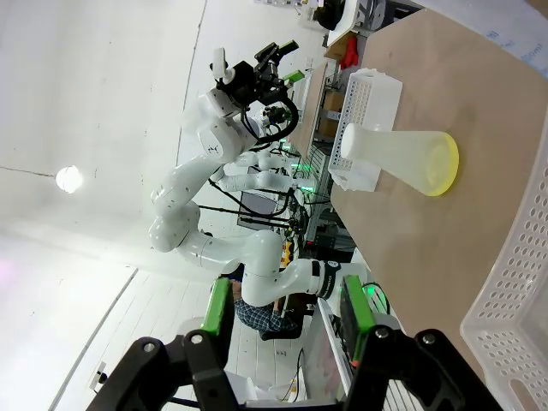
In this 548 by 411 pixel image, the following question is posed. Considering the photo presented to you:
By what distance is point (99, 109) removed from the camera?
399.8 centimetres

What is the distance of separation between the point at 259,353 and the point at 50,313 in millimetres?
2312

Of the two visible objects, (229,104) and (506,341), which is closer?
(506,341)

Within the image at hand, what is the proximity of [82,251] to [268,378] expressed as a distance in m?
3.005

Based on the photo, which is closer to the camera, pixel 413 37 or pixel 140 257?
pixel 413 37

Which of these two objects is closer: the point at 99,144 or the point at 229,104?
the point at 229,104

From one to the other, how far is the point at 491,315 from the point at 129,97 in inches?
186.42

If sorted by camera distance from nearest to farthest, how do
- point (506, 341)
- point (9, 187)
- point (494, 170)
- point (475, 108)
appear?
point (506, 341)
point (494, 170)
point (475, 108)
point (9, 187)

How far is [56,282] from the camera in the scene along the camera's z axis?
10.015 feet

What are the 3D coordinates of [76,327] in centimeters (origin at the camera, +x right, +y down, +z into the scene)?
(-205.7, 120.8, 260.0)

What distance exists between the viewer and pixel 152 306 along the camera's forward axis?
10.448 ft

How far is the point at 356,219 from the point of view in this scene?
2.648ft

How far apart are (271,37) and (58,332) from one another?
4411mm

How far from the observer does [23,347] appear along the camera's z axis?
2102 millimetres

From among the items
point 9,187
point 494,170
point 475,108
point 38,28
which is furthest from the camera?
point 9,187

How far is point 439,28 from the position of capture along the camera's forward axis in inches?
18.30

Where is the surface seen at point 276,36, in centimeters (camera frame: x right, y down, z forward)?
(2.4, -238.3, 379.2)

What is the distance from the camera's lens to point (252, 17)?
3651 mm

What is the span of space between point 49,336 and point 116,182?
2752 mm

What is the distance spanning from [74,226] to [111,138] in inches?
59.24

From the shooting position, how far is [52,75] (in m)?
3.676

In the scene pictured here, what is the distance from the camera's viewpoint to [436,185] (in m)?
0.422

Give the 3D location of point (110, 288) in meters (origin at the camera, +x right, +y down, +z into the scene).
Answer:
(-1.961, 0.917, 3.256)
